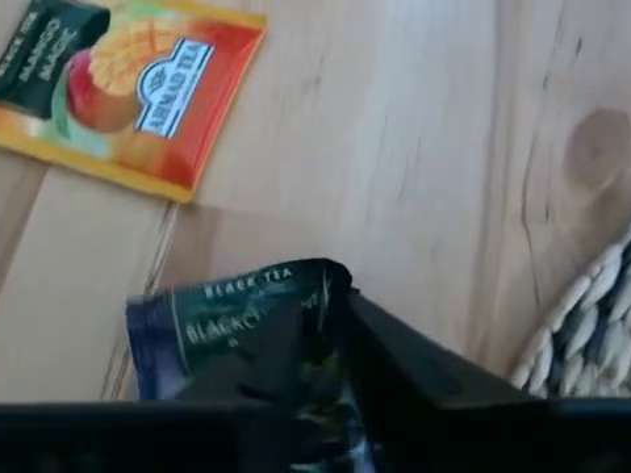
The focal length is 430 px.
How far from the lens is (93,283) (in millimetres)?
92

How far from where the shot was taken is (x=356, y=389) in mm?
93

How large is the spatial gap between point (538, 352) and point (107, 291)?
9.4cm

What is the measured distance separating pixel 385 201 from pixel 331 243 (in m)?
0.016

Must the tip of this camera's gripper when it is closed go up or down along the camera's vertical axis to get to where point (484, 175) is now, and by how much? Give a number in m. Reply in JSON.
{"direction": "up", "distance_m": 0.033}

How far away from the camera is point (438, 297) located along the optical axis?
0.309ft

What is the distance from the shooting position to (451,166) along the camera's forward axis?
0.101m

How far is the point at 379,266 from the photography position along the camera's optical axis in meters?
0.095

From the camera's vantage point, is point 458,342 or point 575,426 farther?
point 458,342

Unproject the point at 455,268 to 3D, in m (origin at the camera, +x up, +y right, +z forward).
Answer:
(-0.007, 0.030, 0.095)

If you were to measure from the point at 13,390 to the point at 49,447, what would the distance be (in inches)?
2.64

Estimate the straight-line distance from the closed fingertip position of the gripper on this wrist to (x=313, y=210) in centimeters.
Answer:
2.7

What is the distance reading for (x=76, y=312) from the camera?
0.090 m

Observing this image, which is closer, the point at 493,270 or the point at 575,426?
the point at 575,426

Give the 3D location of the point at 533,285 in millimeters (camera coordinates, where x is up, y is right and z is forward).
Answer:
(-11, 48, 97)

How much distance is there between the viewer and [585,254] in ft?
0.326

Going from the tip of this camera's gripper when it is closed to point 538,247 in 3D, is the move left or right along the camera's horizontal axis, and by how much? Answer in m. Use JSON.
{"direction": "right", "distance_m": 0.046}

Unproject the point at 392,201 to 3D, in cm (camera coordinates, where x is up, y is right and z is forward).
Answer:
(0.8, 1.8, 10.0)

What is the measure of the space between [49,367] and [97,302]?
0.62 inches

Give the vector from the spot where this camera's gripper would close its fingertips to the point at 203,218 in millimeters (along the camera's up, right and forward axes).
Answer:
(23, -29, -13)

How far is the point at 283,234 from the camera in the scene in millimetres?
98

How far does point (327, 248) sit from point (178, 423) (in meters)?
0.067

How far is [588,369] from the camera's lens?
3.66 inches

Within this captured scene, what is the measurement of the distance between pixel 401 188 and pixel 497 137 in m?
0.024

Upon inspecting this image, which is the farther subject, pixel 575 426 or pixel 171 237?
pixel 171 237
